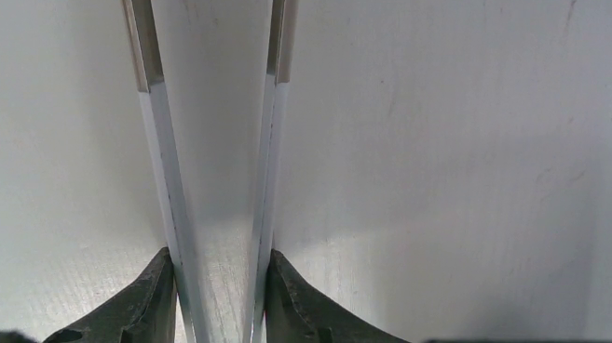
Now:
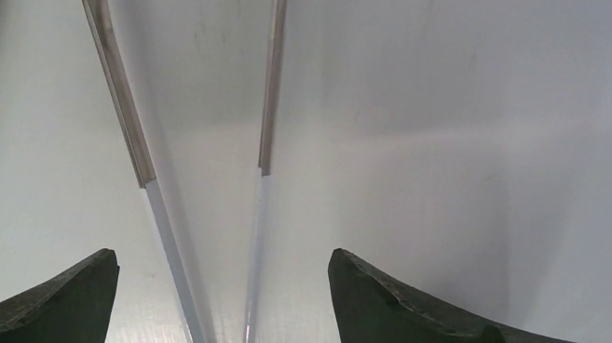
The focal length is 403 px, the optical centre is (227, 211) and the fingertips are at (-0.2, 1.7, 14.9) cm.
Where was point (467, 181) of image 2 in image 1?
[542, 186]
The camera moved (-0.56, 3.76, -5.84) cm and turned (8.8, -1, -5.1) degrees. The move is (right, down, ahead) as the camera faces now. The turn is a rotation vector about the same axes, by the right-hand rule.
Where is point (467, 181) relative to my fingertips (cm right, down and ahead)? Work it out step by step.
In image 1: (542, 186)
Lens distortion: small
Without the rotation = (542, 186) rotated by (-8.8, 1, 5.1) degrees = (554, 277)
Shift in y = 277 - 181 = 96 px
Pixels from centre = 277 - 211 = 66 px
Depth = (focal length * move down - pixels from centre * move ahead) / shift = (403 * 3.76 - 66 * (-5.84)) / 96 = (1515.28 - (-385.44)) / 96 = 1900.72 / 96 = 19.8 cm
Right of the camera = (x - centre x) * depth / focal length = (467 - 227) * 19.8 / 403 = 11.8 cm
Down from the camera = (y - centre y) * depth / focal length = (181 - 211) * 19.8 / 403 = -1.5 cm
From the fingertips = (right, down, depth) - fingertips = (11.8, -1.5, 19.8) - (-0.2, 1.7, 14.9) = (12.0, -3.2, 4.9) cm
Would closing now pinch that exact spot? no
